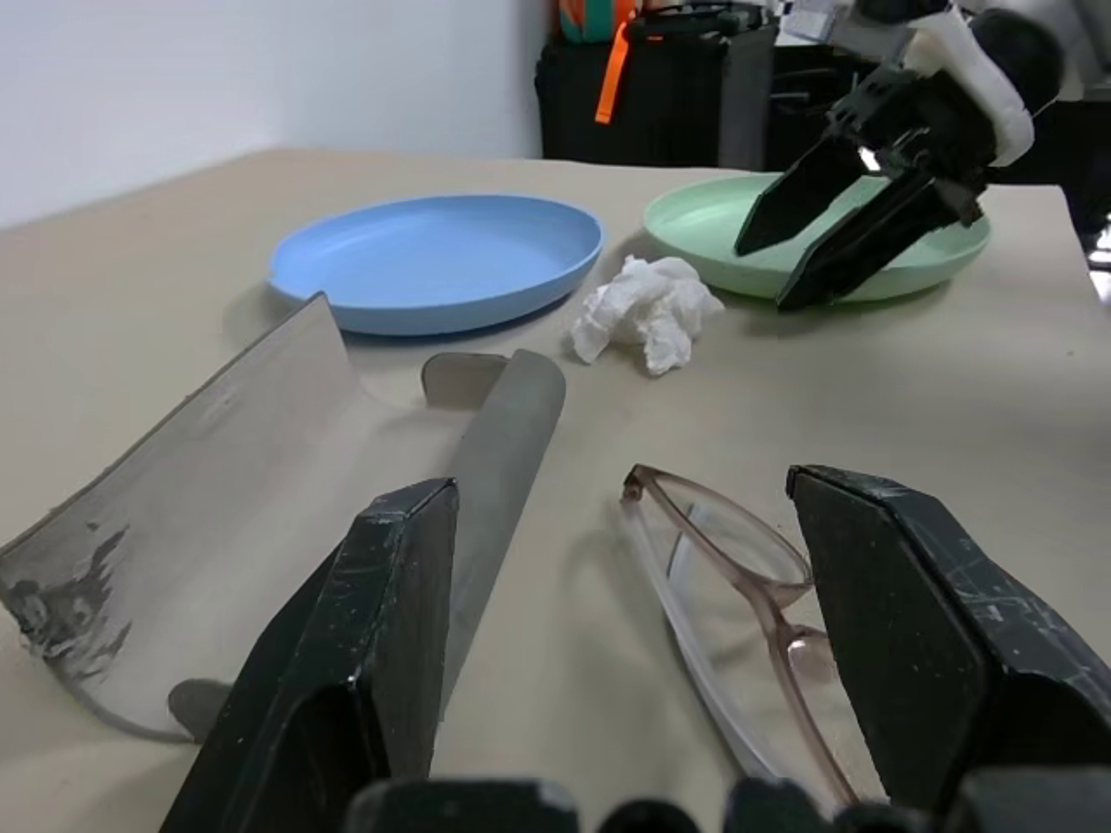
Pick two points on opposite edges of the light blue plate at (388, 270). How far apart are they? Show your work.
Physical span ≈ 17.3 cm
Edge pixels: (271, 283), (601, 247)
Apparent span = √((601 - 271)² + (283 - 247)²) = 332 px
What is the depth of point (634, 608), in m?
0.187
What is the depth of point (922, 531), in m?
0.073
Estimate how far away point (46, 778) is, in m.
0.151
